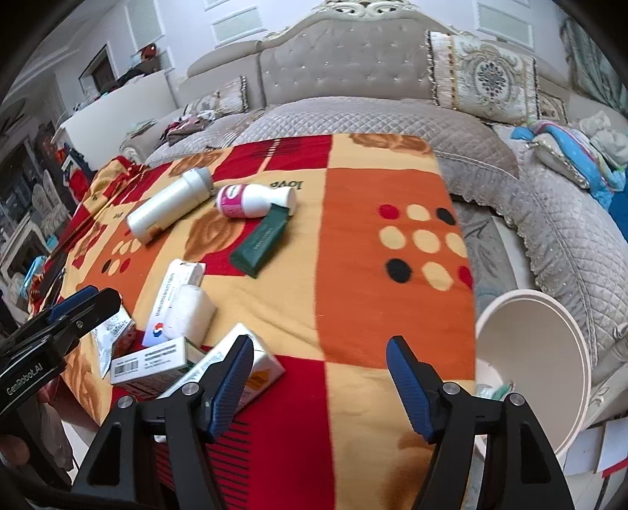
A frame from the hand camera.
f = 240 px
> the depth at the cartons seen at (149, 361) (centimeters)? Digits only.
16.2
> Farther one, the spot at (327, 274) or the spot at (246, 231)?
spot at (246, 231)
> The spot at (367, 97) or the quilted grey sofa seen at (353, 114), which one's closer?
quilted grey sofa seen at (353, 114)
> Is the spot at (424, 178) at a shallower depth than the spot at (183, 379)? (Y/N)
N
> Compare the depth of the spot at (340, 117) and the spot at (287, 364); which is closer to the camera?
spot at (287, 364)
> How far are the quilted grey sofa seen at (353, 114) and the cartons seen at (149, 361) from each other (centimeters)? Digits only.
113.4
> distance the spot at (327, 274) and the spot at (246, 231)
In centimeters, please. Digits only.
14.0
